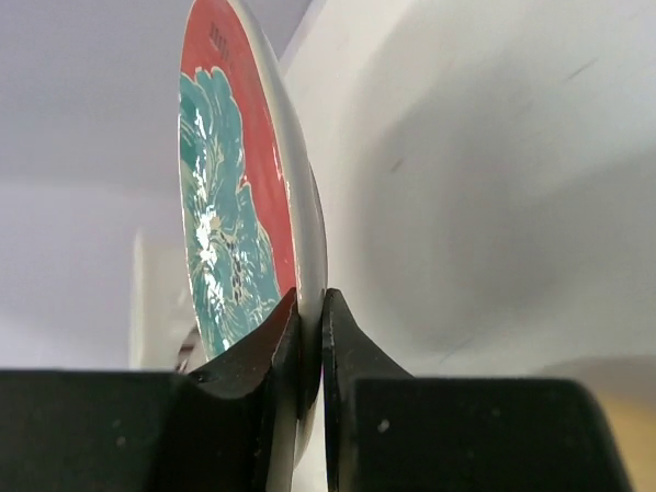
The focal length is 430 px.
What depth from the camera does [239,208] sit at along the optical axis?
22.4 centimetres

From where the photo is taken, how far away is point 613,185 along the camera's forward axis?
6.80 inches

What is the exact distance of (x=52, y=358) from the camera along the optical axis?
0.829 meters

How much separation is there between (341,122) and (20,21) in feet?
1.292

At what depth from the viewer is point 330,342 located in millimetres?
95

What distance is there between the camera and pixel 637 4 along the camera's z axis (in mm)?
167

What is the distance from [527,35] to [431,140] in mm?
83

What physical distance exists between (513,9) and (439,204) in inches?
4.43

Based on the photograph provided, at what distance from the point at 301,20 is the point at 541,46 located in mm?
387

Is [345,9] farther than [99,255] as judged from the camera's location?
No

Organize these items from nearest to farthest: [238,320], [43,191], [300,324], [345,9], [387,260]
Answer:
[300,324] → [238,320] → [387,260] → [345,9] → [43,191]

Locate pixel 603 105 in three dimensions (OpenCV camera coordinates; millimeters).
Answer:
(116, -59, 178)

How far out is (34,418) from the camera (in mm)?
32

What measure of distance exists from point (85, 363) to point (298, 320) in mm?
902

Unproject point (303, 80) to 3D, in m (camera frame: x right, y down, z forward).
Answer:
(-0.028, -0.191, 0.495)

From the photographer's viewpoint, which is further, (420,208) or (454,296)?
(420,208)

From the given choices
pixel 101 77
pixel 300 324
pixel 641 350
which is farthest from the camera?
pixel 101 77

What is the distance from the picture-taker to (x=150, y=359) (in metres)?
0.488

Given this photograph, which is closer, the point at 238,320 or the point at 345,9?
the point at 238,320

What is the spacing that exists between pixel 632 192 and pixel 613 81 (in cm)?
4.7

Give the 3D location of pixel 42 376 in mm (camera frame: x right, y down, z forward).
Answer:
(-23, 11, 35)

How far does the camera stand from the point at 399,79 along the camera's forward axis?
315 millimetres

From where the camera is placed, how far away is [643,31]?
0.165 metres
